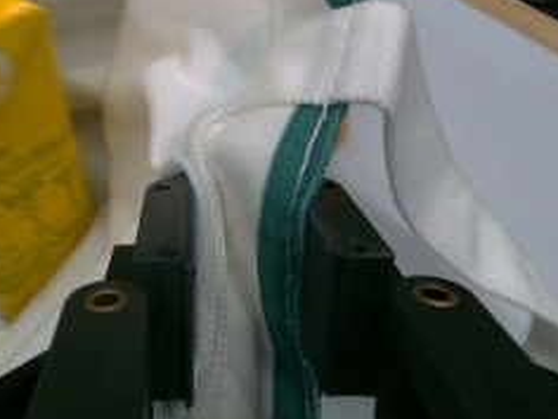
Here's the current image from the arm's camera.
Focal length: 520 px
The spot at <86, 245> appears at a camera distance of 16.2 centimetres.
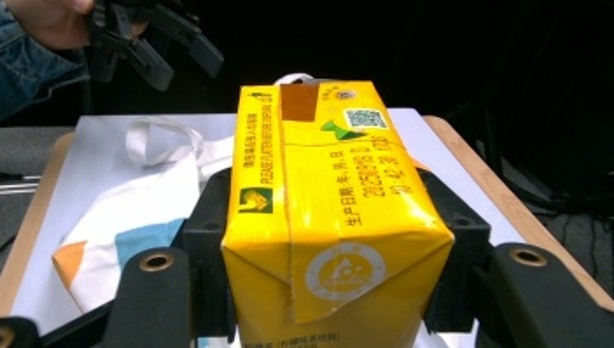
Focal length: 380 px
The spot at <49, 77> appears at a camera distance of 37.7 centimetres.
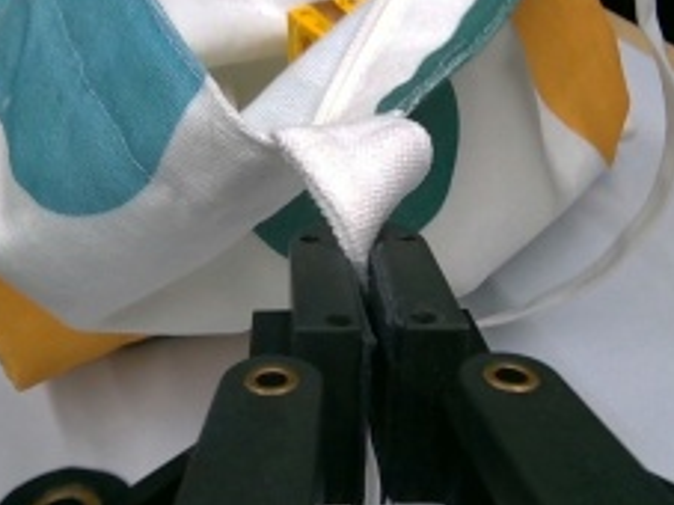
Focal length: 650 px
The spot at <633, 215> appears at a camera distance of 35.5 centimetres.
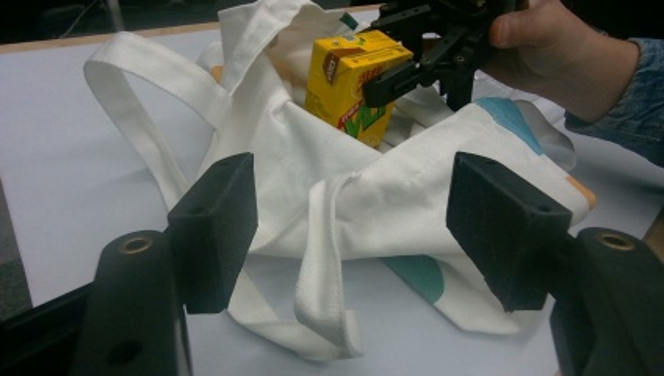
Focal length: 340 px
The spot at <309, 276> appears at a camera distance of 15.7 centimetres.
